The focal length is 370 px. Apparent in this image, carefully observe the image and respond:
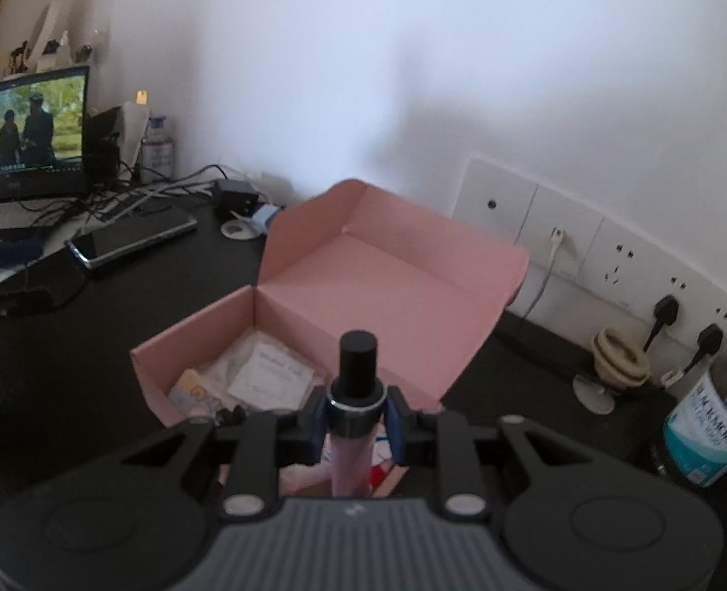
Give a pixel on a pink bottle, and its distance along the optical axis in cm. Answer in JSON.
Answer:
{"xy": [350, 460], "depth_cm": 12.7}

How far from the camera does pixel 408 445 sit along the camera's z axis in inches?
3.63

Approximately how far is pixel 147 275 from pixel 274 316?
0.629 ft

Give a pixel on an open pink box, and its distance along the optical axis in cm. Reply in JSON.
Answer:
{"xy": [380, 270], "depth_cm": 32.2}

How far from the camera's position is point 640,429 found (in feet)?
1.03

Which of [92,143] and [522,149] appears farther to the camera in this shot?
[92,143]

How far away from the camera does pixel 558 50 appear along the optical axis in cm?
30.7

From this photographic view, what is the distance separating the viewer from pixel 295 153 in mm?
529

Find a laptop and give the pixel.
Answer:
(21,133)

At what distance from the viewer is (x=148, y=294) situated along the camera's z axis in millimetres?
344

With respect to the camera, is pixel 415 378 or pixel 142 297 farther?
pixel 142 297

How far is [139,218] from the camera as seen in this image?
43.9cm

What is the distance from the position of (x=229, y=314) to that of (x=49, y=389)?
0.18 metres

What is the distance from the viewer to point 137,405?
24.1 centimetres

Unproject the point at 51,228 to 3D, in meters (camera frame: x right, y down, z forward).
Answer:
(-0.489, -0.111, 0.432)

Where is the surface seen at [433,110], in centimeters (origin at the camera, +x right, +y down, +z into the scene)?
(8.6, -22.3, 41.0)

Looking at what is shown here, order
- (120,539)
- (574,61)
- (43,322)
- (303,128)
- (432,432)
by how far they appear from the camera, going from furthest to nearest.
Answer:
(303,128), (574,61), (43,322), (432,432), (120,539)

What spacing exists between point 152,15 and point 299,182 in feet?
1.78

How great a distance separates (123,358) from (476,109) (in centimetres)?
44.9

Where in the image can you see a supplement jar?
(710, 432)

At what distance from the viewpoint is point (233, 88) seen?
527 mm
